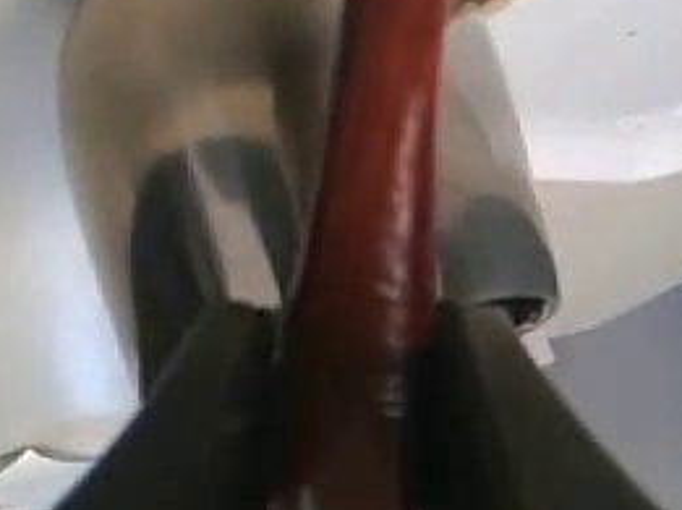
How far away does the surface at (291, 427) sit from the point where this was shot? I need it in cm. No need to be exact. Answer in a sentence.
The camera sees the surface at (291, 427) at a depth of 11cm.
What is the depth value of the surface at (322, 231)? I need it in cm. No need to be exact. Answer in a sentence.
The range from the camera to the surface at (322, 231) is 11cm.
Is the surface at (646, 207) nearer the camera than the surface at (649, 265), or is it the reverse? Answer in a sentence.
Comparing how far the surface at (646, 207) and the surface at (649, 265) are from the camera, the nearer is the surface at (646, 207).
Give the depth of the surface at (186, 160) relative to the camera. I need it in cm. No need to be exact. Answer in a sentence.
The camera sees the surface at (186, 160) at a depth of 19cm.
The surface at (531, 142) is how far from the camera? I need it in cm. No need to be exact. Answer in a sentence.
The surface at (531, 142) sits 38cm from the camera.
